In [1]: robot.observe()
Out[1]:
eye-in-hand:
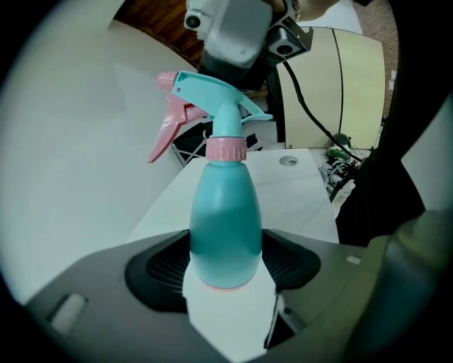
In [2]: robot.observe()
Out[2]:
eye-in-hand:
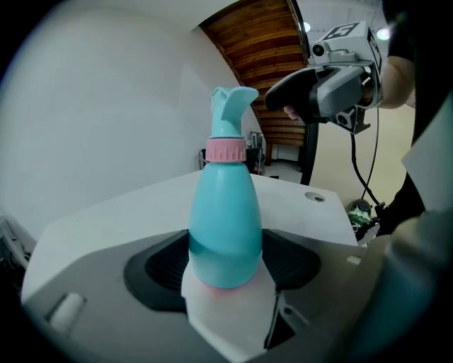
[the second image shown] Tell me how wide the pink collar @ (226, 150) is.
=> About 0.6 in, judging by the image.
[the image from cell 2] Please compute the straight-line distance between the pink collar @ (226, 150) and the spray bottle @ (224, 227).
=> Somewhere around 1.9 in.
